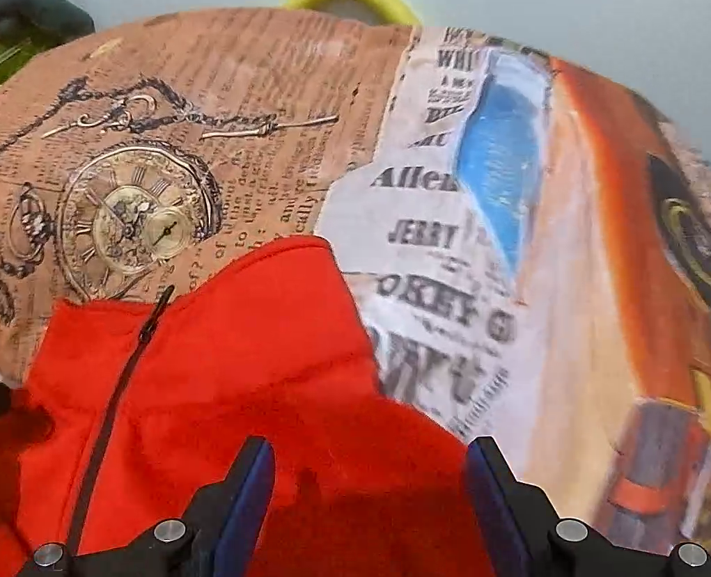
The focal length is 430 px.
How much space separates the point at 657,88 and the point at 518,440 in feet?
3.62

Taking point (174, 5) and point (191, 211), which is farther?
point (174, 5)

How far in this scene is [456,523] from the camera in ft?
0.42

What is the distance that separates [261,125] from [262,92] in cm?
3.7

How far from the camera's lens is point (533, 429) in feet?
0.60

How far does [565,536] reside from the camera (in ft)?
0.21

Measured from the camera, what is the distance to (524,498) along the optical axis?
8.0 centimetres

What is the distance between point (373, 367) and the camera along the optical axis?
0.17m

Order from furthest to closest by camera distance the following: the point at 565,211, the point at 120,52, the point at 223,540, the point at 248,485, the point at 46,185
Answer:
the point at 120,52, the point at 46,185, the point at 565,211, the point at 248,485, the point at 223,540

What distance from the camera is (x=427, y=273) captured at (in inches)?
7.52

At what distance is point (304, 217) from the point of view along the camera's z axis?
23.5 cm

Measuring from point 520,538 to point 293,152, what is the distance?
26.6 cm

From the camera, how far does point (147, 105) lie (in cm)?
29.4

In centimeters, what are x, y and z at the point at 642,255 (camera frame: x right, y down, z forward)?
(18.7, -2.8, 23.5)

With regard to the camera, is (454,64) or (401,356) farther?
(454,64)

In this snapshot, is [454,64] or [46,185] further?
[454,64]

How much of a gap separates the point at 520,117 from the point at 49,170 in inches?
13.42

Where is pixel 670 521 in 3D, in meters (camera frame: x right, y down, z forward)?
(0.173, 0.120, 0.159)

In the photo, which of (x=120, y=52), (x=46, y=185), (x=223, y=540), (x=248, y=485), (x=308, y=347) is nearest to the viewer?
(x=223, y=540)

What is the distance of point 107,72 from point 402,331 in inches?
13.35

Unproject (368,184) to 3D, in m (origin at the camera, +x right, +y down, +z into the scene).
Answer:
(0.007, -0.057, 0.229)

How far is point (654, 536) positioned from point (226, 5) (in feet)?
4.26

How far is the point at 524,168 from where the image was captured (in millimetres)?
225
